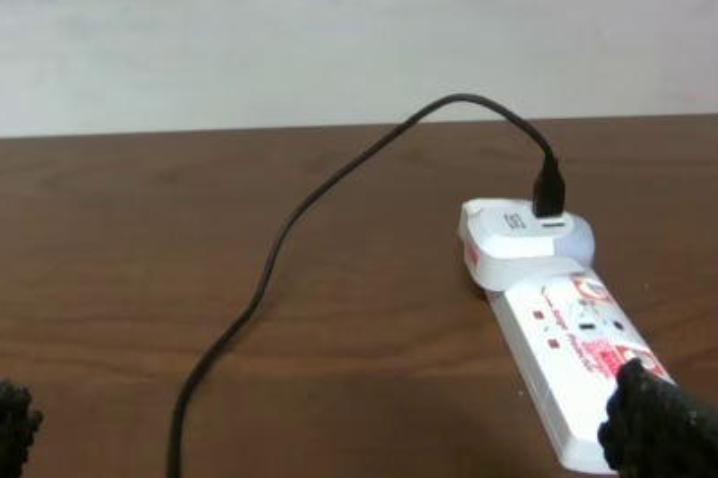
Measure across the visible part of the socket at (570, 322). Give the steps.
True span ≈ 6.7 cm
Edge pixels: (512, 351), (616, 301)
Span in pixels = √((616 - 512)² + (351 - 301)²) = 115 px
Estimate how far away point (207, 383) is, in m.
0.32
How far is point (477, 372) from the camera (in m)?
0.31
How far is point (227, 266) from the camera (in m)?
0.41
